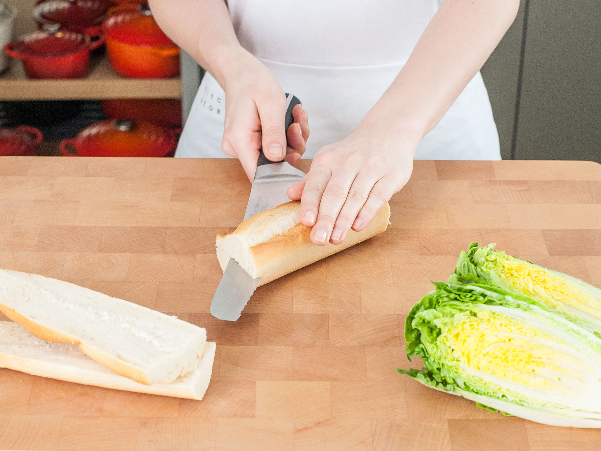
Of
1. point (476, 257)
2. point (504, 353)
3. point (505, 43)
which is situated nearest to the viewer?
point (504, 353)

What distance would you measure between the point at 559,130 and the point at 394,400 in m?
2.25

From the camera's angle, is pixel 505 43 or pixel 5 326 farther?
pixel 505 43

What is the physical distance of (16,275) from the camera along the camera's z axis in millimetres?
1142

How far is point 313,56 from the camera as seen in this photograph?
5.61 feet

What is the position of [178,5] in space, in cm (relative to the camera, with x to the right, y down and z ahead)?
(-35, -64, 166)

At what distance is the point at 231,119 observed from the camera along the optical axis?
54.4 inches

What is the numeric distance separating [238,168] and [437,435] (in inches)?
32.6

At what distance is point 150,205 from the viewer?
4.53ft

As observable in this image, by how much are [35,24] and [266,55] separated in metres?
1.48

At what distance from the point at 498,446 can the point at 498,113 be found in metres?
2.19

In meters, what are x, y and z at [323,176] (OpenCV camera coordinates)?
(0.05, -0.10, 1.21)

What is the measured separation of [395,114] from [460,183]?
0.91ft

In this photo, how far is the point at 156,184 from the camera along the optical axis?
1.44 metres

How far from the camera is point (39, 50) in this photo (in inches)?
90.6

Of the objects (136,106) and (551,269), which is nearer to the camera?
(551,269)

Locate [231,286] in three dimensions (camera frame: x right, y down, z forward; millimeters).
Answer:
(-139, 122, 1152)

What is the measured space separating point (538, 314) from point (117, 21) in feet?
6.46

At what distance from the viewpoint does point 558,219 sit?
135cm

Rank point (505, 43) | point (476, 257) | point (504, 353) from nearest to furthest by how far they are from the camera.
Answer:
point (504, 353), point (476, 257), point (505, 43)

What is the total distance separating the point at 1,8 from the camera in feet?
7.57

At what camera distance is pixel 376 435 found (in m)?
0.95

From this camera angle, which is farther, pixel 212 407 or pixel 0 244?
pixel 0 244
